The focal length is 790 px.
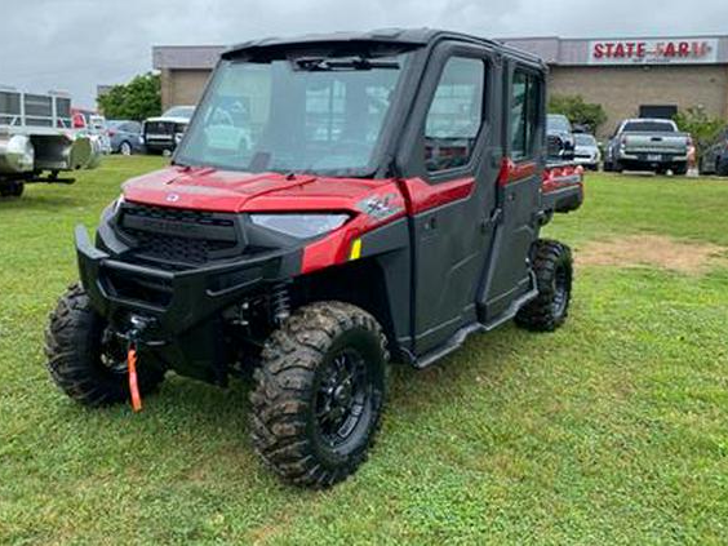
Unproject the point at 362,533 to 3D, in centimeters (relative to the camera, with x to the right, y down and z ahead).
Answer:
(-1, 103, 310)

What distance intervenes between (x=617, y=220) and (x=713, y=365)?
7.55 metres

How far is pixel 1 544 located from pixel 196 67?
45.8 meters

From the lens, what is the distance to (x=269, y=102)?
13.5 ft

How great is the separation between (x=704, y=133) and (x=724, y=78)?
7569 mm

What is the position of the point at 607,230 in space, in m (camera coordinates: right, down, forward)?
(3.51, -0.61, 11.43)

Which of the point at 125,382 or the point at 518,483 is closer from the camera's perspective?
the point at 518,483

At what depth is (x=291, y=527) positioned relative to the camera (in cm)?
315

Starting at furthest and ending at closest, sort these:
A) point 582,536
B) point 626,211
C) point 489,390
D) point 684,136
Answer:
point 684,136, point 626,211, point 489,390, point 582,536

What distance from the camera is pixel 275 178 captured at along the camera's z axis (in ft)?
12.1

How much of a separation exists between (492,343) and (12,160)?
836 cm

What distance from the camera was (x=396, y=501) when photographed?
11.0ft

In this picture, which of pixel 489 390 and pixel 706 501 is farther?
pixel 489 390

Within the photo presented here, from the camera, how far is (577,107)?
4084 cm

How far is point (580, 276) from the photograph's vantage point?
808 cm

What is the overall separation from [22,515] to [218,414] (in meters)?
1.21

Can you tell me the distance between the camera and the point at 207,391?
14.7 feet

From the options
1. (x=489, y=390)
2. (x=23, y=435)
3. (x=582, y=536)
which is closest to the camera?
(x=582, y=536)

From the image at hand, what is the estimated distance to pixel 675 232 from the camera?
11344 mm

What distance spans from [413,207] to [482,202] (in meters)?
0.81

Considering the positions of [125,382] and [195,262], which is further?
[125,382]

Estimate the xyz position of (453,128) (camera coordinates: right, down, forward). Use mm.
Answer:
(474, -764, 4170)

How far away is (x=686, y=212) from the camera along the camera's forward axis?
44.6 ft
